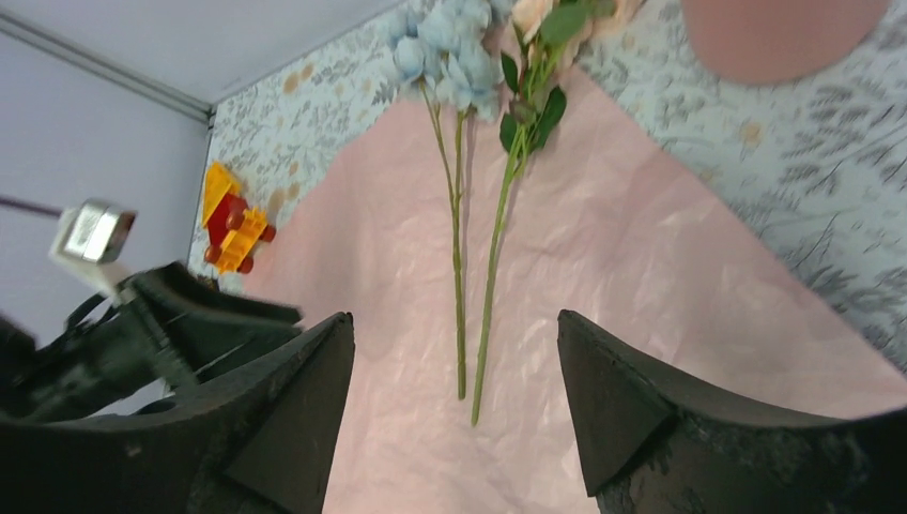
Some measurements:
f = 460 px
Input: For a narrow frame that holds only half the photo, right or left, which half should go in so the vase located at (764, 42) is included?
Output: right
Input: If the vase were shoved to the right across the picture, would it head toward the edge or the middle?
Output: the edge
